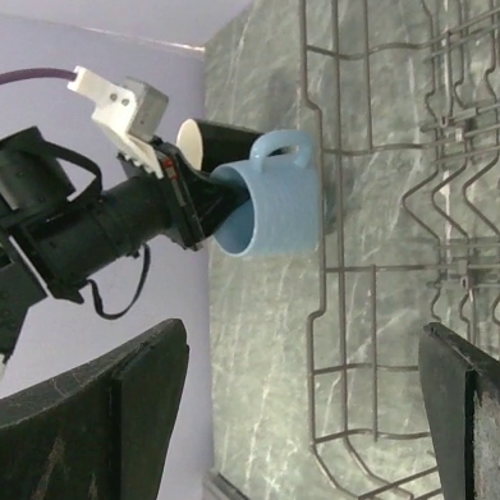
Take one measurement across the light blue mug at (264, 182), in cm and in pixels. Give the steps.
Real span ≈ 11.2 cm
Endpoints: (263, 136), (268, 255)
Apparent span = sqrt((268 - 263)^2 + (255 - 136)^2) = 119 px
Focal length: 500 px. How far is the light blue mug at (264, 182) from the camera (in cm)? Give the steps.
Distance from the camera = focal length * real span / apparent span = 500 * 11.2 / 119 = 47.1 cm
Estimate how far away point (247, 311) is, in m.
0.716
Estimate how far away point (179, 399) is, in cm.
14.1
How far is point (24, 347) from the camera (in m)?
0.716
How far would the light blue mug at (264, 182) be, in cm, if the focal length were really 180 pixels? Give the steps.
Distance from the camera = focal length * real span / apparent span = 180 * 11.2 / 119 = 16.9 cm
